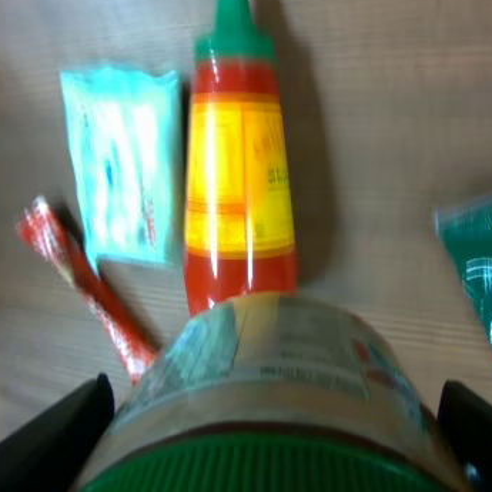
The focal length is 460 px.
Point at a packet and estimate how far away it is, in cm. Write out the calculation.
Location: (123, 104)
Endpoints: (120, 68), (126, 259)
Apparent size = √((126 - 120)² + (259 - 68)²) = 191 px
Actual size ≈ 11.1 cm
Depth = focal length × actual size / apparent size = 460 × 11.1 / 191 = 26.7 cm
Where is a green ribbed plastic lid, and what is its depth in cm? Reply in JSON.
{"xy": [243, 461], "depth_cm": 5.7}
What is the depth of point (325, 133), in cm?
25.3
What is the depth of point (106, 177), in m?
0.274
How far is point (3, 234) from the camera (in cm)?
35.8
